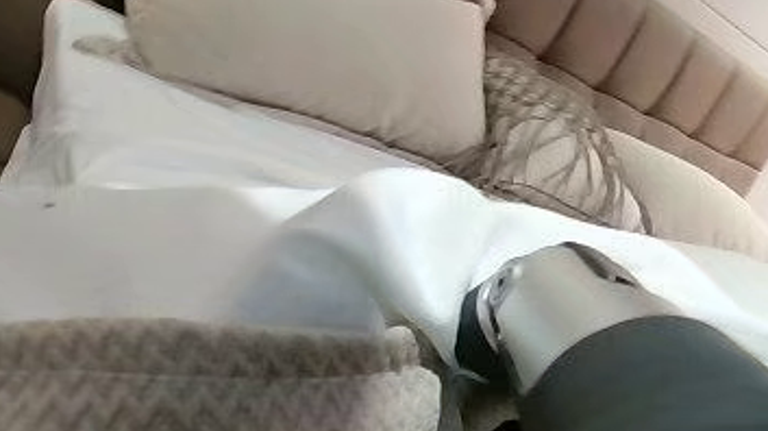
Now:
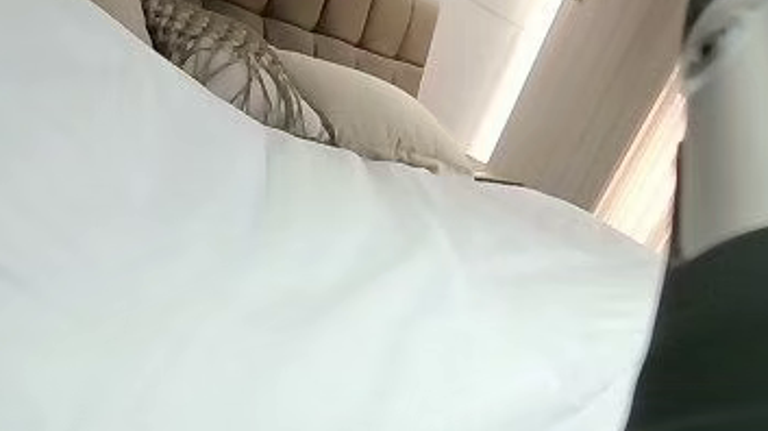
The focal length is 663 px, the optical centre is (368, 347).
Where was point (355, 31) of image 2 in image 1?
[694, 120]
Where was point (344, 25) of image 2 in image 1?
[683, 112]
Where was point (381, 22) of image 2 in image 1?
[727, 116]
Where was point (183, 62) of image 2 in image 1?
[511, 129]
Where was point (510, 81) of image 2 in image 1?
out of view
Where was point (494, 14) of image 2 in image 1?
out of view
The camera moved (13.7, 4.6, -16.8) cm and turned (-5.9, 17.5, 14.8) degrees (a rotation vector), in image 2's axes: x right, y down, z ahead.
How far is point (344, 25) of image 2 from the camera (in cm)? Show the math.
Same point in image 1: (683, 112)
Lens distortion: small
Without the rotation = (683, 112) rotated by (5.9, -17.5, -14.8) degrees = (396, 8)
Shift in x = 396 - 344 = 52 px
Pixels from centre = 396 - 368 = 28 px
Depth = (focal length * move right - pixels from centre * move ahead) / shift = (663 * 13.7 - 28 * (-16.8)) / 52 = (9083.1 - (-470.4)) / 52 = 9553.5 / 52 = 183.7 cm
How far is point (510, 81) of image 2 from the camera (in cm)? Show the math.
Same point in image 1: out of view, so can't triangulate
Depth by eye ≈ 285.8 cm
